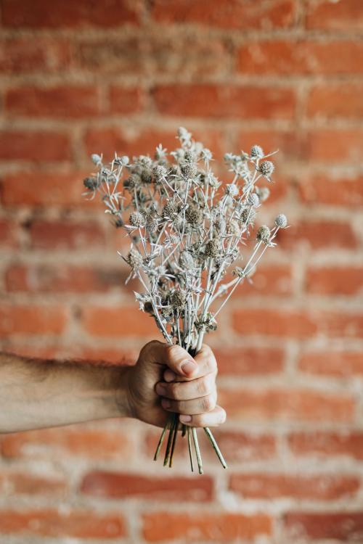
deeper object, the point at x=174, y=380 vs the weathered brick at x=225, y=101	weathered brick at x=225, y=101
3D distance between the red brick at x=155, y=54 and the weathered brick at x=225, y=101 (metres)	0.12
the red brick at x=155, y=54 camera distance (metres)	1.07
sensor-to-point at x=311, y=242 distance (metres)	1.09
